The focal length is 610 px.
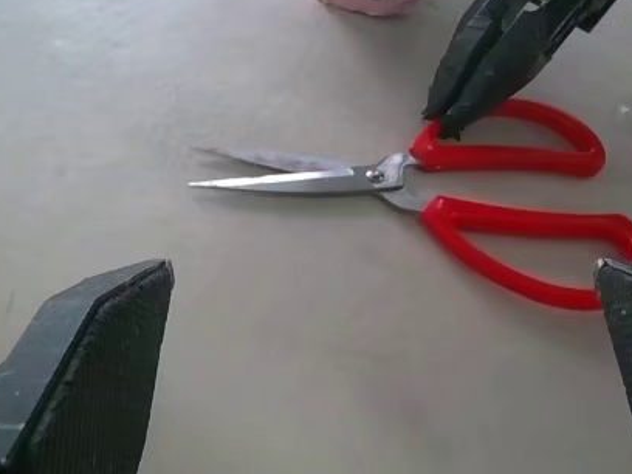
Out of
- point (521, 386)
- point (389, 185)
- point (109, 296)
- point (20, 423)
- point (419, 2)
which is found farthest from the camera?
point (419, 2)

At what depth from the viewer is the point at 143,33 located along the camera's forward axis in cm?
26.4

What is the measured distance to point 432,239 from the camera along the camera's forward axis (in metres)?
0.209

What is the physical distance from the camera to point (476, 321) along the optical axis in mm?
189

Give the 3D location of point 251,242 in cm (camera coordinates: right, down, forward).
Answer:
(-2.1, 0.2, 19.8)

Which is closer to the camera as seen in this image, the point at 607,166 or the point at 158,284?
the point at 158,284

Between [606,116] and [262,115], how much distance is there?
15.1cm

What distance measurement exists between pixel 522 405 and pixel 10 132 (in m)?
0.191

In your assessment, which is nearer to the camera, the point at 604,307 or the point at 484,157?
the point at 604,307

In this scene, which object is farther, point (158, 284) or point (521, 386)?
point (521, 386)

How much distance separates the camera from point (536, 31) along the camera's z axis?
0.739 feet

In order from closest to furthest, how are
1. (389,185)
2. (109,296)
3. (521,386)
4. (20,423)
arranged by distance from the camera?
(20,423) → (109,296) → (521,386) → (389,185)

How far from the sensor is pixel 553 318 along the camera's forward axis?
193mm

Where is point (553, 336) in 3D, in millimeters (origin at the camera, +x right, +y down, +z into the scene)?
(74, 31, 189)

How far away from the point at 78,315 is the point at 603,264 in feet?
0.266

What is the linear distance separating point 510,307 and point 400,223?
0.152 feet

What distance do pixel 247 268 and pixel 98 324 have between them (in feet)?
0.388

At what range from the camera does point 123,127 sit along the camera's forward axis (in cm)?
22.5

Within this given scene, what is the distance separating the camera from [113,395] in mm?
75

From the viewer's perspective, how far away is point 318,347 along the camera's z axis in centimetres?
17.6

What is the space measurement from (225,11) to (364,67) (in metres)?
0.071

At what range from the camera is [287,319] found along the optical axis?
180 mm

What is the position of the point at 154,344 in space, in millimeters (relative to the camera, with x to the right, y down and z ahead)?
(-24, 16, 92)
